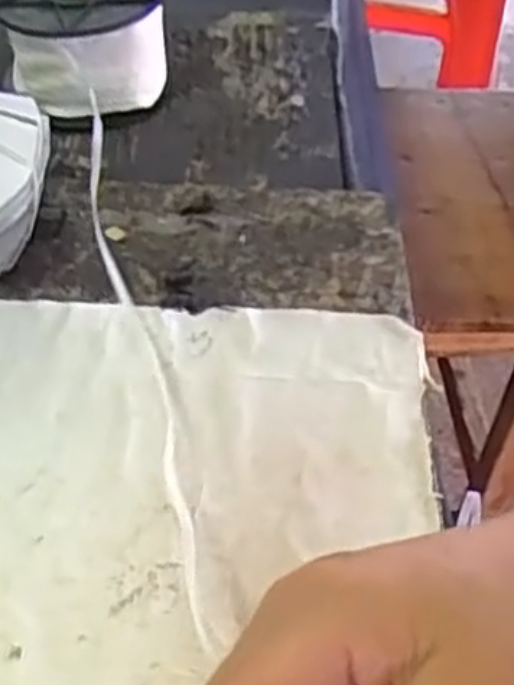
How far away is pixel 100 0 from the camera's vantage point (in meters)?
0.512

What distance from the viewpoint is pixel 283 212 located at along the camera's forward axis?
486 mm

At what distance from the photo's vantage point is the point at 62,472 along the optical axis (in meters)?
0.366

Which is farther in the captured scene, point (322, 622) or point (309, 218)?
point (309, 218)

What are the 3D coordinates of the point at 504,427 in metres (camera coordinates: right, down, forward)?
(0.231, 0.081, 0.926)

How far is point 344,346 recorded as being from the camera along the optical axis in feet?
1.394

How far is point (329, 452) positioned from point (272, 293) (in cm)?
9.6

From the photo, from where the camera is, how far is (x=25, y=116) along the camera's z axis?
0.443m

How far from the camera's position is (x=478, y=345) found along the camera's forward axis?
0.820m

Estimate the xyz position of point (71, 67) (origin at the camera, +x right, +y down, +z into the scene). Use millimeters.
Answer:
(-96, -141, 508)

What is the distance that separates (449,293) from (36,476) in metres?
0.512

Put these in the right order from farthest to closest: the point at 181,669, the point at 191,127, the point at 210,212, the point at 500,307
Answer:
the point at 500,307 > the point at 191,127 > the point at 210,212 > the point at 181,669

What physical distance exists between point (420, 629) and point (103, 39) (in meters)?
0.377

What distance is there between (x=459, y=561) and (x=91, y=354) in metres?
0.216

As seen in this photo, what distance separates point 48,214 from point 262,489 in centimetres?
19.0

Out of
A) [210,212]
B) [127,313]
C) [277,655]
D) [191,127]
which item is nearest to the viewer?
[277,655]

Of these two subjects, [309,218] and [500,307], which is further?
[500,307]

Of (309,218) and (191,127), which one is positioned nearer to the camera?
(309,218)

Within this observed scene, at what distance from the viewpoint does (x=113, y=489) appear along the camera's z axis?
365mm

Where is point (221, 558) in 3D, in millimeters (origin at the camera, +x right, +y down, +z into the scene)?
(-13, 78, 343)

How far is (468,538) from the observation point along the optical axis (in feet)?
0.774

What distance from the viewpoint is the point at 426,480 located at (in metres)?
0.377

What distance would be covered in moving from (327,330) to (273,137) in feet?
0.517
